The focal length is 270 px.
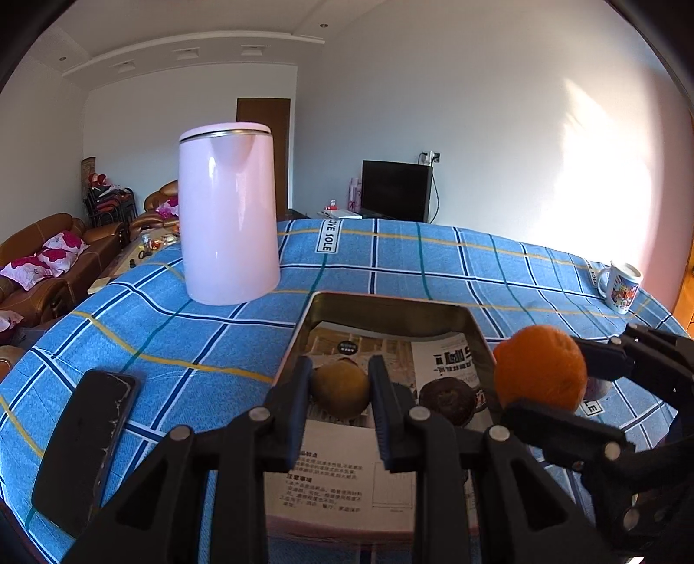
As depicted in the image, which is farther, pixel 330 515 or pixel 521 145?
pixel 521 145

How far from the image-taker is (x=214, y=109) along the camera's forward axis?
293.2 centimetres

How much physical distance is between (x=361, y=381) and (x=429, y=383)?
95 mm

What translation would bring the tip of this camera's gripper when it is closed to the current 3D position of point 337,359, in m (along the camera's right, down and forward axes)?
(-0.001, 0.021, 0.102)

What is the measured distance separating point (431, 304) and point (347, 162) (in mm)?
2746

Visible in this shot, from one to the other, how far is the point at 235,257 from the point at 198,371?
14.3 cm

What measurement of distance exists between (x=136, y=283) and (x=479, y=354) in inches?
15.68

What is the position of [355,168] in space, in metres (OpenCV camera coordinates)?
(0.158, -1.295, 2.465)

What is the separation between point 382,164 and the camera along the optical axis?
1822mm

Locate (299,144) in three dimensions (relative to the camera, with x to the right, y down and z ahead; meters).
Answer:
(-0.620, -2.394, 3.639)

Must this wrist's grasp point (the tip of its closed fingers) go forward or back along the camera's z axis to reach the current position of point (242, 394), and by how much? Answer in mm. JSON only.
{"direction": "forward", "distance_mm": 55}

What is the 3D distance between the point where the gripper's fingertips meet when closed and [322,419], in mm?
67

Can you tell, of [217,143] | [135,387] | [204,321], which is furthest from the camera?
[204,321]

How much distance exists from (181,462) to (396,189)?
1.953 metres

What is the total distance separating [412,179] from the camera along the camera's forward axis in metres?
1.599

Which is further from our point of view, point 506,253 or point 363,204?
point 363,204

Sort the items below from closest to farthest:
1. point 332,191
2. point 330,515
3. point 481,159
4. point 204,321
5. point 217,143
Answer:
1. point 330,515
2. point 217,143
3. point 204,321
4. point 481,159
5. point 332,191

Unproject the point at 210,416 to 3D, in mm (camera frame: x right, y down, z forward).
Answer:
(-94, 87, 162)

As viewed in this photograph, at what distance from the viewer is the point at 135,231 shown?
2.399 metres

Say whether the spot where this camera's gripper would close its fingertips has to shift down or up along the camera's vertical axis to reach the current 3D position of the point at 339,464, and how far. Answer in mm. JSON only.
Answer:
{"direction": "down", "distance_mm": 69}

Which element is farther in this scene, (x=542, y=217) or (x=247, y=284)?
(x=542, y=217)

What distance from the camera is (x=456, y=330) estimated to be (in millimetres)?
244

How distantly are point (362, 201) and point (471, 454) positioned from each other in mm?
2295

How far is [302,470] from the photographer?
0.445ft

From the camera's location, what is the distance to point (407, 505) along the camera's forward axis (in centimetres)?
11.5

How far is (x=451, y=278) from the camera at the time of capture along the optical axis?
391mm

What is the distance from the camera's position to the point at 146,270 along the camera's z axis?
305 millimetres
